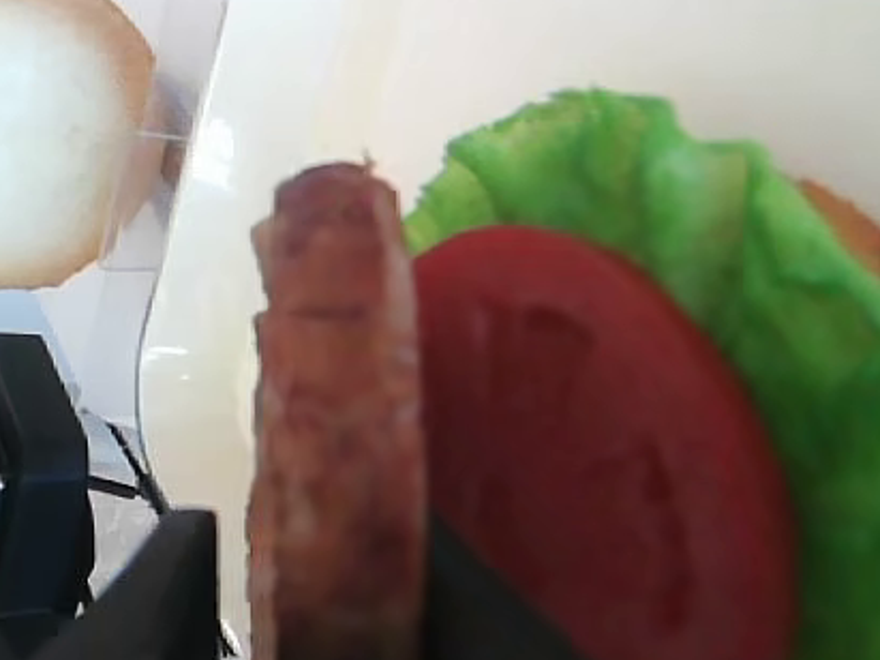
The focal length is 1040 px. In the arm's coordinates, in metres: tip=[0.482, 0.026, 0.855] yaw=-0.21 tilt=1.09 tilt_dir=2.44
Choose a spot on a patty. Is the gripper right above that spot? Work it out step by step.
Patty: at (339, 592)
Going straight down, the gripper lands at: (525, 558)
Offset right in the picture ≈ 0.023 m (as if seen from straight overhead; perspective puts the point's pixel left of the landing spot)
Offset up in the picture ≈ 0.002 m
Picture right, in the arm's axes = (cos(yaw), sin(yaw)) = (cos(-0.21), sin(-0.21)) = (0.978, -0.208)
Picture up, in the arm's axes = (-sin(yaw), cos(yaw)) = (0.208, 0.978)
Move = offset right × picture right + offset up × picture up = 0.023 × (0.978, -0.208) + 0.002 × (0.208, 0.978) = (0.023, -0.003) m
Goal = tip + move = (0.482, 0.026) + (0.023, -0.003) = (0.505, 0.023) m
Distance to move = √(0.023² + (-0.003)²) = 0.023 m
Lined up (within 0.02 m)? 0.023 ≥ 0.02, so no
